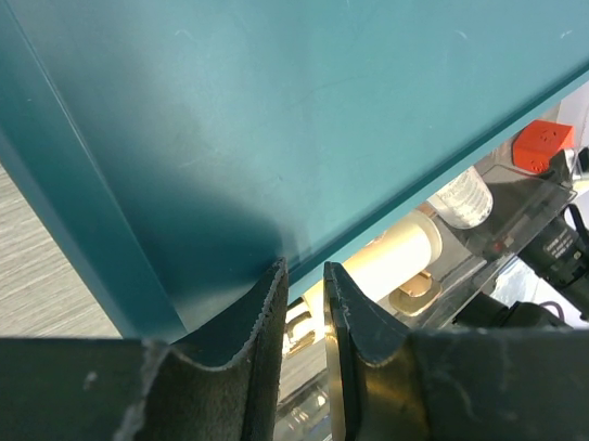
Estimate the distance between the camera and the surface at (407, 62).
150 millimetres.
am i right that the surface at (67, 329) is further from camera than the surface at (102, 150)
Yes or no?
Yes.
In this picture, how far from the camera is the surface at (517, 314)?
568 millimetres.
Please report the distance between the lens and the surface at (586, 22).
224 millimetres.
